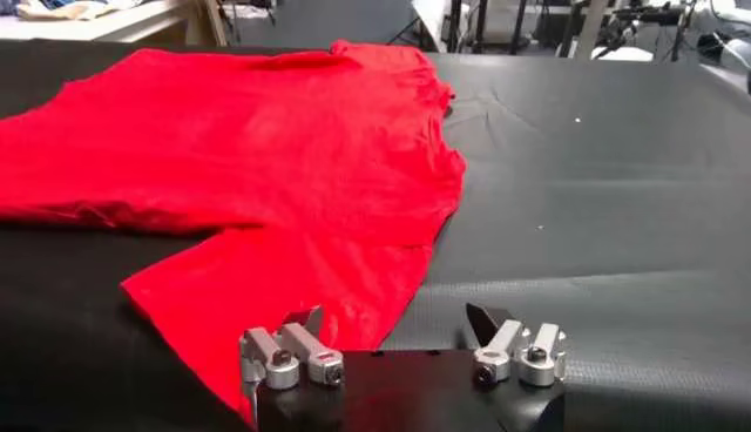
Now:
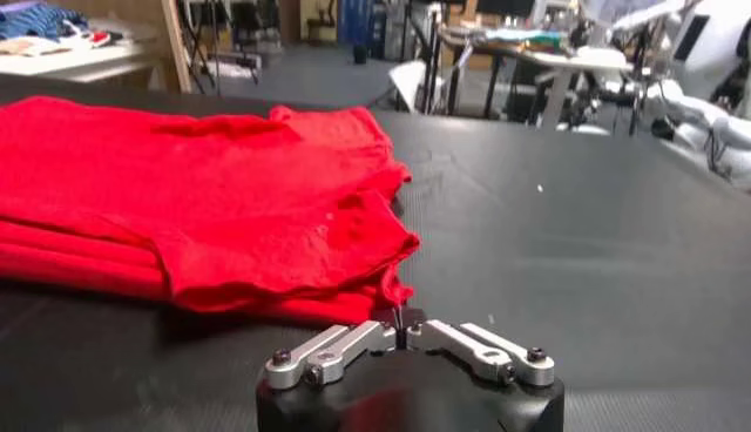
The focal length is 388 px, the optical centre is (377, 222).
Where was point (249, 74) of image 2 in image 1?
[265, 14]
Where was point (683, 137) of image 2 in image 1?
[732, 53]
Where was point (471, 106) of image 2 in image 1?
[498, 33]
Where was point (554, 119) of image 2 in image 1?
[591, 42]
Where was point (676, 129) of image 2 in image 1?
[725, 45]
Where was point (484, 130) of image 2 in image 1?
[520, 65]
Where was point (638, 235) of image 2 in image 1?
[665, 156]
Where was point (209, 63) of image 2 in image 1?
[225, 6]
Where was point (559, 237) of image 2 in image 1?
[592, 161]
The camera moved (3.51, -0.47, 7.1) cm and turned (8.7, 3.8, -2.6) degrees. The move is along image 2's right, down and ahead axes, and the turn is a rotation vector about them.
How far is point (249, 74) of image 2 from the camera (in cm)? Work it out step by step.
In image 1: (265, 14)
Lens distortion: small
Corrected for the turn = (265, 14) rotated by (-8.7, -3.8, 2.6) degrees = (253, 76)
Shift in x = 253 − 249 = 4 px, too small to triangulate
Depth ≈ 446.9 cm
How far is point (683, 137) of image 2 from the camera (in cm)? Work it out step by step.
In image 1: (732, 53)
Lens distortion: small
Corrected for the turn = (732, 53) rotated by (-8.7, -3.8, 2.6) degrees = (678, 140)
Shift in x = 678 − 683 = -5 px, too small to triangulate
Depth ≈ 151.6 cm
